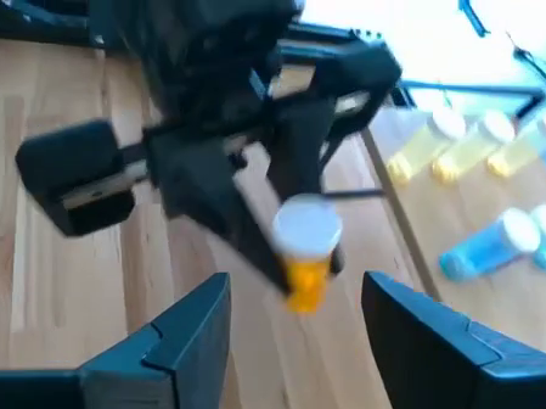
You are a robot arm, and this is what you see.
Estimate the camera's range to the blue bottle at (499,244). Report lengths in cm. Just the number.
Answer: 24.0
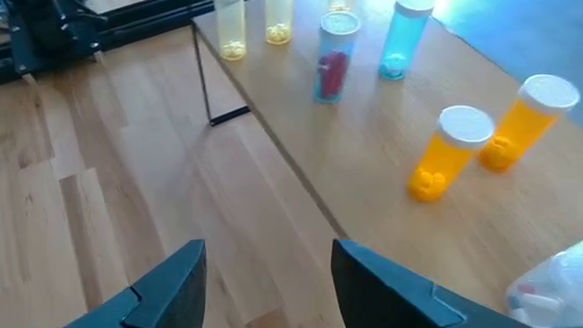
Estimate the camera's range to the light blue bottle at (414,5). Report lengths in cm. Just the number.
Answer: 25.1
